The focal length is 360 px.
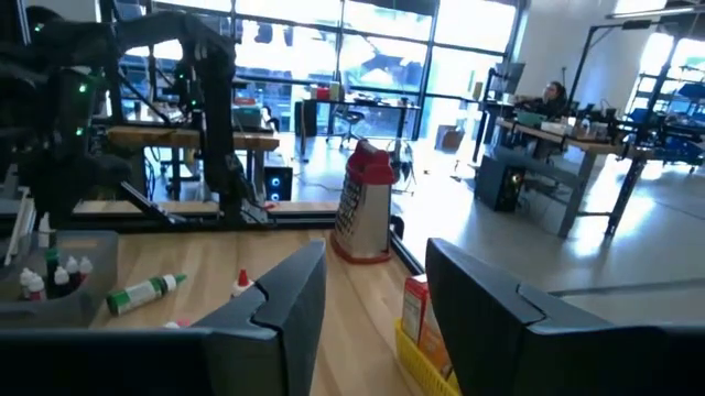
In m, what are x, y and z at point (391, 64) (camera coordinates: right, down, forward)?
(0.515, -1.622, 4.472)

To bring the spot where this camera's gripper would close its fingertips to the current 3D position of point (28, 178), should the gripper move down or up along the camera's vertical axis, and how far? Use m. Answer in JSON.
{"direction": "up", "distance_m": 0.039}

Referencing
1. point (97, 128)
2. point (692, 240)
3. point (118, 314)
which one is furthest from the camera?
point (692, 240)

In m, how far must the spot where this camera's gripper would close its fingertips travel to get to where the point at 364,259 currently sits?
0.67

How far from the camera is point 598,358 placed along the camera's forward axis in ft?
0.14

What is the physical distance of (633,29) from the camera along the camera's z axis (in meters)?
3.51

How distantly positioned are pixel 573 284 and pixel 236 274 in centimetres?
245.0

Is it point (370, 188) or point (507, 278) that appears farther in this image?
point (370, 188)

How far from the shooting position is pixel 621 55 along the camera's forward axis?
11.849ft

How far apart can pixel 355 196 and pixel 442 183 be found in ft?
11.96

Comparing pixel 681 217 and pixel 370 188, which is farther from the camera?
pixel 681 217

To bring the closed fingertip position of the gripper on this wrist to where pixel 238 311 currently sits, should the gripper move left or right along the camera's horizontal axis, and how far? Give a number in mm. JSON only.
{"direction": "left", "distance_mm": 30}

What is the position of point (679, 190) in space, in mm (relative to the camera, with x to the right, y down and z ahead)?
(4500, -45, 4860)

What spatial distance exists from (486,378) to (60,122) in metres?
0.56

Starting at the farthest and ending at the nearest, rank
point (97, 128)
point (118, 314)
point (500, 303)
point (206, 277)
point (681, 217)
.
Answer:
point (681, 217), point (97, 128), point (206, 277), point (118, 314), point (500, 303)

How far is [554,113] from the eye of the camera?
137.63 inches

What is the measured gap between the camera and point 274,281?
7.6 centimetres

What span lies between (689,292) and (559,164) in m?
1.41

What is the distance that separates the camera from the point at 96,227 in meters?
0.76

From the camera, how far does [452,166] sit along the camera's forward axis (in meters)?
4.55

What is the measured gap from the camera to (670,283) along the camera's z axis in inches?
99.47

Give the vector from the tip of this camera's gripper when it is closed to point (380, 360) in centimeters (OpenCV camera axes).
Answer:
(3.3, 22.3, 41.0)

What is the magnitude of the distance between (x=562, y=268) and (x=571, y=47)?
2.91 meters

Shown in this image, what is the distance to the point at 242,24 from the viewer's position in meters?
4.00

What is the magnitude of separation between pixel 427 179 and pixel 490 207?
92.3 cm

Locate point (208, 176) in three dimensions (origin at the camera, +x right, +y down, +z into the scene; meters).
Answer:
(-0.306, -0.038, 0.774)

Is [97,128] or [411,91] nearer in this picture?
[97,128]
